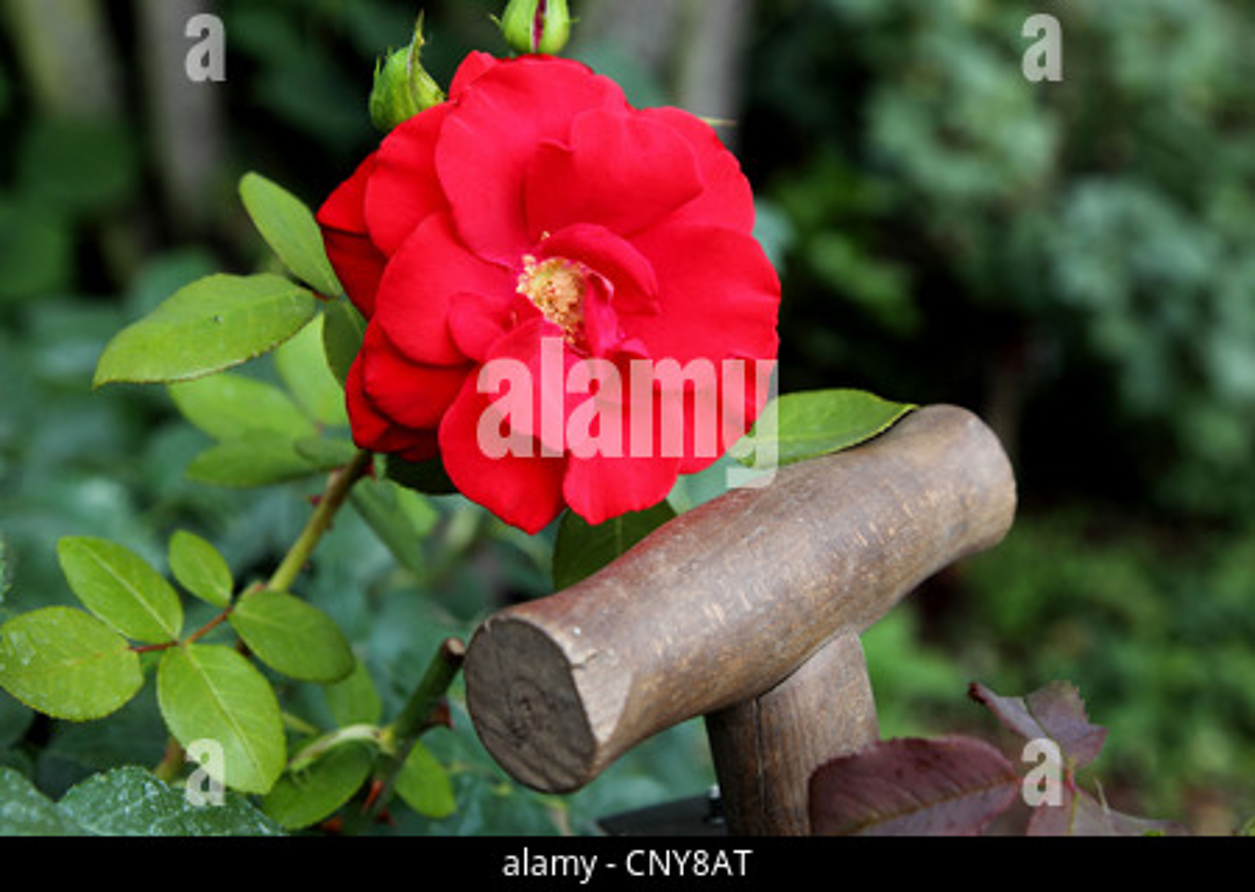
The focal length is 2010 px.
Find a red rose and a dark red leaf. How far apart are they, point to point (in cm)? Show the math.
Red rose: at (553, 294), depth ~ 35.2 cm
Dark red leaf: at (913, 790), depth ~ 34.2 cm
Difference across the image ~ 10.5 cm
Depth difference = 35.2 - 34.2 = 1.0 cm
Total distance = sqrt(difference across the image**2 + depth difference**2) = sqrt(10.5**2 + 1.0**2) = 10.5 cm
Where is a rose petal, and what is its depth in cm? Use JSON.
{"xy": [511, 143], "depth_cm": 35.0}
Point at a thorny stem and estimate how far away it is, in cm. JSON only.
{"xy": [277, 578], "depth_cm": 41.0}
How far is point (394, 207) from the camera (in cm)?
34.7
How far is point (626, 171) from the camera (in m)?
0.35
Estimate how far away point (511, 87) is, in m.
0.35
